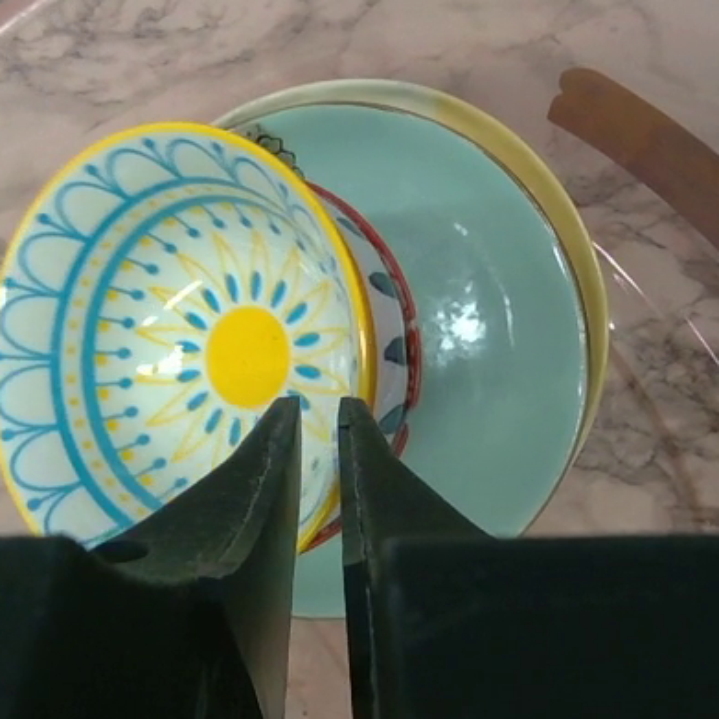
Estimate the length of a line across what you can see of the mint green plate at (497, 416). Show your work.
Physical size ≈ 16.5 cm
Opposite edges: (356, 105), (552, 490)
Size in the image = √((552 - 356)² + (490 - 105)²) = 432 px
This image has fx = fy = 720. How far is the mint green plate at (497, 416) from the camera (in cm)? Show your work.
Depth = focal length × physical size / size in the image = 720 × 16.5 / 432 = 27.5 cm
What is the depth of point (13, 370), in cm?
19.8
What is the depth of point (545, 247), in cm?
27.0
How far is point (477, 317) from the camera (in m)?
0.275
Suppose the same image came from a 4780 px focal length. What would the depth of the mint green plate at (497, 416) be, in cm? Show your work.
Depth = focal length × physical size / size in the image = 4780 × 16.5 / 432 = 182.6 cm
